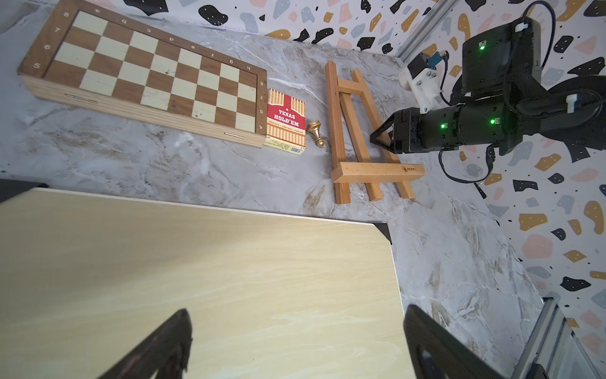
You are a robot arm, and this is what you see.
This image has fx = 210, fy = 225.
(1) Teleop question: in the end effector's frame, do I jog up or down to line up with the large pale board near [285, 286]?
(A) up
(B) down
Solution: (B) down
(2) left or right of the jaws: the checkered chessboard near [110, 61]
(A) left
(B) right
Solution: (A) left
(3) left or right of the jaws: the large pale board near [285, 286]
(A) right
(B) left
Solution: (B) left
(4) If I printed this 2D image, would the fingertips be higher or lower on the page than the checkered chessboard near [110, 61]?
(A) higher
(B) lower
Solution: (B) lower
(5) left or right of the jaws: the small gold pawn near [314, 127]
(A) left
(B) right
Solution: (B) right
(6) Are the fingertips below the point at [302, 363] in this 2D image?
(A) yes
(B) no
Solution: (B) no
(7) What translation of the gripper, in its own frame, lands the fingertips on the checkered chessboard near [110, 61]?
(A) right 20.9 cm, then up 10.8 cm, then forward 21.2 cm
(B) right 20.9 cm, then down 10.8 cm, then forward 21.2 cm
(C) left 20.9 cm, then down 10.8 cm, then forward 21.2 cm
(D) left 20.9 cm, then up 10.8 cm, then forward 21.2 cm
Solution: (D) left 20.9 cm, then up 10.8 cm, then forward 21.2 cm
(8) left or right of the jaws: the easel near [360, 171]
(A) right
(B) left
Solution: (A) right
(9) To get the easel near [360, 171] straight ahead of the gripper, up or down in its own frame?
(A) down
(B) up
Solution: (A) down
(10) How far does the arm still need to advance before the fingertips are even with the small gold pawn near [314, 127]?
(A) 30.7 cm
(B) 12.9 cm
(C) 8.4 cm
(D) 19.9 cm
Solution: (A) 30.7 cm
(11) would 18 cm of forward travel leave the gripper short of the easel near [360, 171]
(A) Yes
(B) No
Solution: (A) Yes
